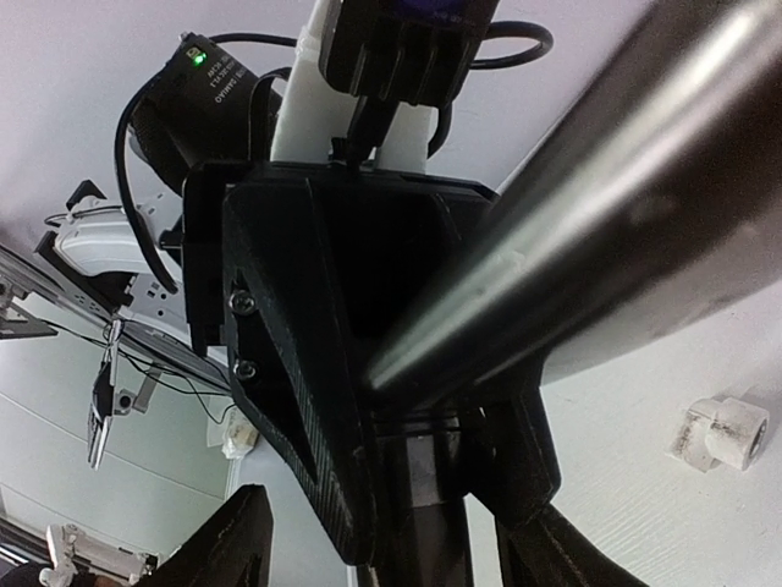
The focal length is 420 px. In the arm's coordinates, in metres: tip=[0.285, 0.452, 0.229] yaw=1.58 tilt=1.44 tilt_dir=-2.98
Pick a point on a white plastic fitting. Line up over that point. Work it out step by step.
White plastic fitting: pixel (723, 431)
Spot straight below the gripper: (667, 559)
Gap right in the picture ≈ 0.068 m
Gap up in the picture ≈ 0.046 m
Picture right, in the arm's axes = (cos(yaw), sin(yaw)) = (cos(1.58), sin(1.58)) = (-0.009, 1.000)
Picture up, in the arm's axes = (-sin(yaw), cos(yaw)) = (-1.000, -0.009)
Move = gap right · picture right + gap up · picture up = 0.068 · (-0.009, 1.000) + 0.046 · (-1.000, -0.009) = (-0.047, 0.068) m
Target = tip + move = (0.285, 0.452) + (-0.047, 0.068) = (0.238, 0.520) m
Length of the move = √((-0.047)² + 0.068²) = 0.083 m
Lined up to begin with (within 0.02 m)? 0.083 ≥ 0.02, so no
